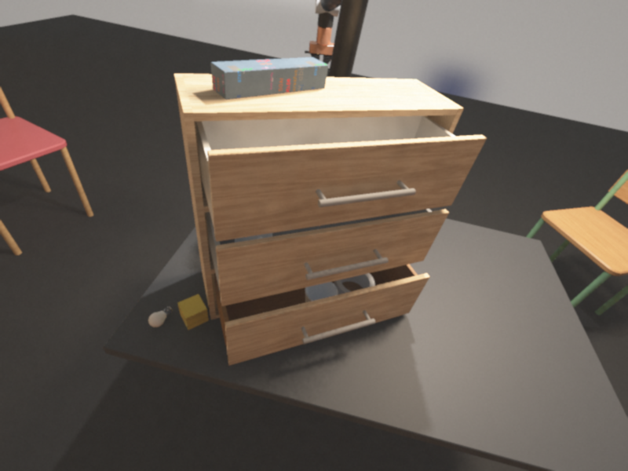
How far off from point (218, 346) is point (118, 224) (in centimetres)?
149.2

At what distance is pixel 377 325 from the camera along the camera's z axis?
2.668ft

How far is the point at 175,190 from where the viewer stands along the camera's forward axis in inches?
84.93

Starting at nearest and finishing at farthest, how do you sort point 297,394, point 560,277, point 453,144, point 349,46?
point 453,144 → point 297,394 → point 349,46 → point 560,277

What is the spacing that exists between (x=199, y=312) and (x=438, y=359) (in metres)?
0.563

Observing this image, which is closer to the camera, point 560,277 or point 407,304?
point 407,304

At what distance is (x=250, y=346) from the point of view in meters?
0.654

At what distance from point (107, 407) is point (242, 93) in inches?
49.54

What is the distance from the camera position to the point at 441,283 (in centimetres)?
95.0

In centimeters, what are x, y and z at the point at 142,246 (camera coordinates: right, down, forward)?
(-93.0, 6.2, 175.7)

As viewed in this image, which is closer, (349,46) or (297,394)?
(297,394)

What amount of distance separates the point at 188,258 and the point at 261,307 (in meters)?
0.263

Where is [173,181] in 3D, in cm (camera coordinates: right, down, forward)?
(-96.7, -36.9, 222.3)

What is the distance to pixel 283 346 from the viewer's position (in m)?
0.707

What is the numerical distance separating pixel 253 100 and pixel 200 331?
20.25 inches

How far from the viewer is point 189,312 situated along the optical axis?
714 mm

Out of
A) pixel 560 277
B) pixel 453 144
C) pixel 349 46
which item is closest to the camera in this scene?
pixel 453 144

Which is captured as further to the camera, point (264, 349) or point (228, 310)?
point (228, 310)

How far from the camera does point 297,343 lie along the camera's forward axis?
0.720 meters

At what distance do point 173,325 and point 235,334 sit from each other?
21.9cm

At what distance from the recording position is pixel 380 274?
3.019 feet

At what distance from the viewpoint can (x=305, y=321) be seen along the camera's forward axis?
0.668m

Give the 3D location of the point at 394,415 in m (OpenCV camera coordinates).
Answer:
(0.164, 0.366, 0.659)
